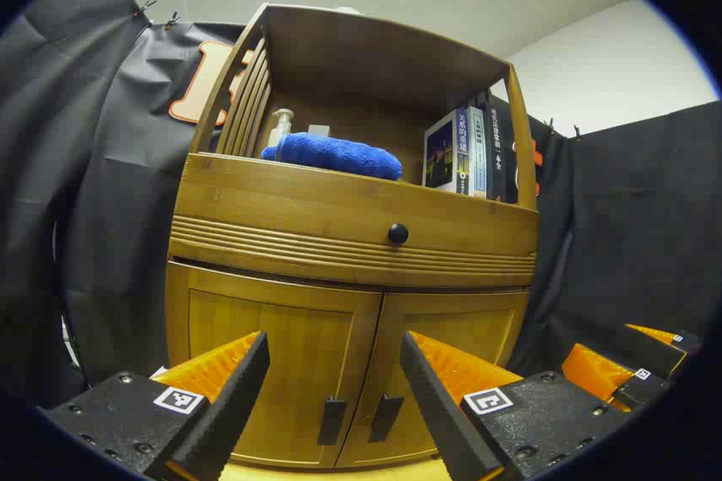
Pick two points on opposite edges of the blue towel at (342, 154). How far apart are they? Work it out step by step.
True span: about 17.1 cm
Edges: (278, 144), (401, 165)
Span in the image = sqrt((401 - 278)^2 + (165 - 144)^2) = 125 px
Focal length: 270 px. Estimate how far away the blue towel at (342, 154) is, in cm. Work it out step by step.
Distance = focal length * true span / span in the image = 270 * 17.1 / 125 = 36.9 cm
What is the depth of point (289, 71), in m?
0.65
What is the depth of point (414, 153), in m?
0.73
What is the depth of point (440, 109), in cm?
71.0
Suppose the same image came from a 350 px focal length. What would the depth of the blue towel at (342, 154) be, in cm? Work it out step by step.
Distance = focal length * true span / span in the image = 350 * 17.1 / 125 = 47.9 cm
